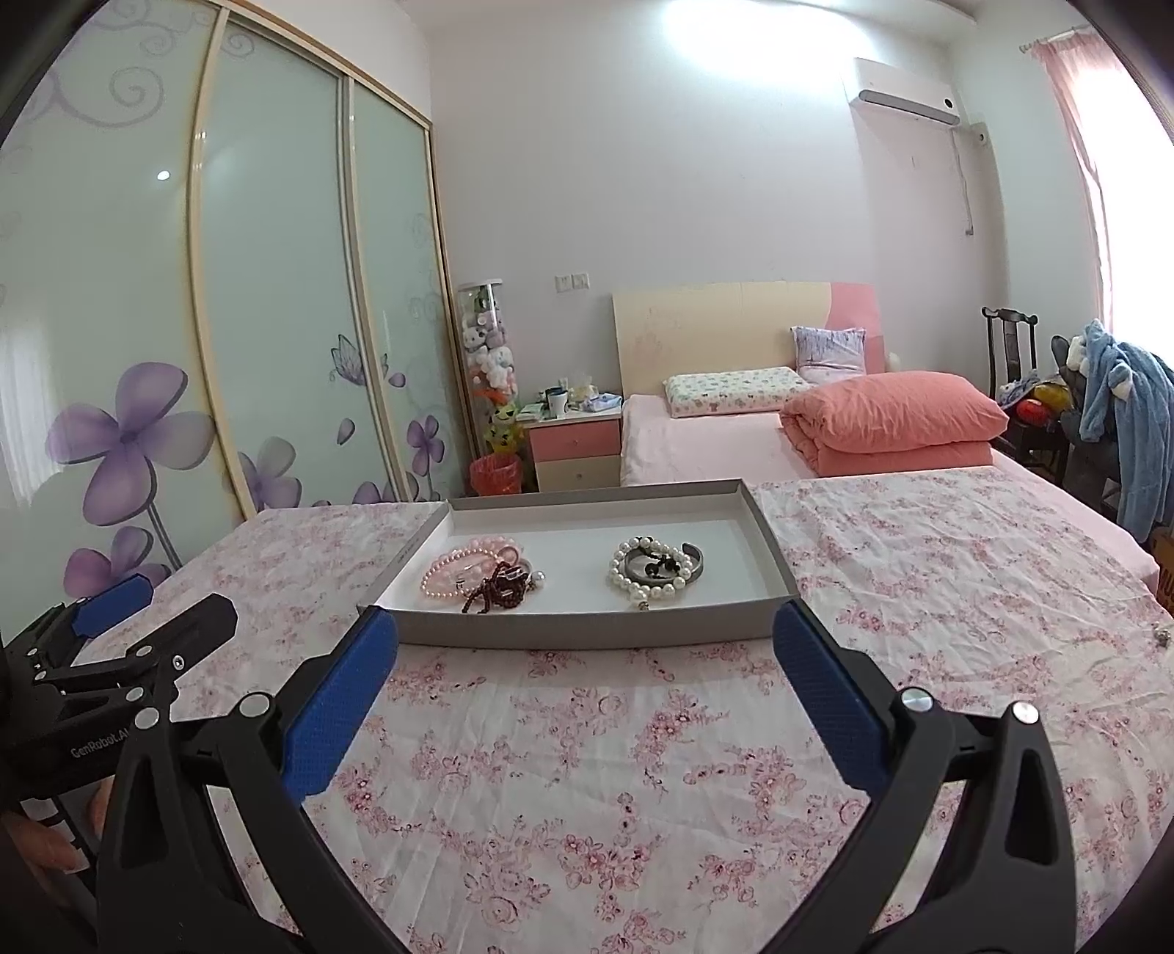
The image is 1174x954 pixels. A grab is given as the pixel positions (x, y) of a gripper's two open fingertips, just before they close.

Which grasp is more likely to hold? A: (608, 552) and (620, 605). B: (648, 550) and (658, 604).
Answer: B

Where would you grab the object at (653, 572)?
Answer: [[605, 565], [709, 560]]

